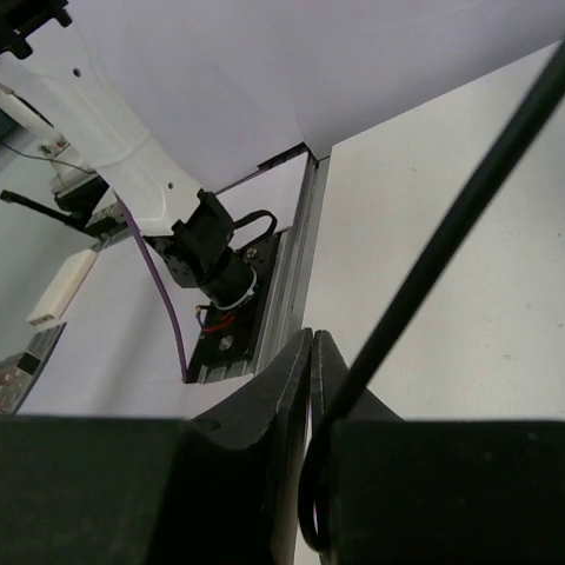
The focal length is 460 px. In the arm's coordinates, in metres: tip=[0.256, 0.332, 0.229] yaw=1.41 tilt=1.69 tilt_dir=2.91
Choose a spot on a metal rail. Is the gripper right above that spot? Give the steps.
Metal rail: pixel (280, 271)
Where the gripper would land: (494, 543)
Gap right in the image ≈ -0.188 m
Gap up in the image ≈ 0.350 m
Image right, in the arm's axes = (cos(yaw), sin(yaw)) = (cos(1.41), sin(1.41)) = (0.160, 0.987)
Image up, in the arm's axes = (-sin(yaw), cos(yaw)) = (-0.987, 0.160)
Move = gap right · image right + gap up · image up = -0.188 · (0.160, 0.987) + 0.350 · (-0.987, 0.160) = (-0.376, -0.130) m
Target = tip + move = (0.256, 0.332) + (-0.376, -0.130) = (-0.120, 0.202) m
Length of the move = √((-0.376)² + (-0.130)²) = 0.398 m
Lined up (within 0.02 m)? 0.398 ≥ 0.02, so no
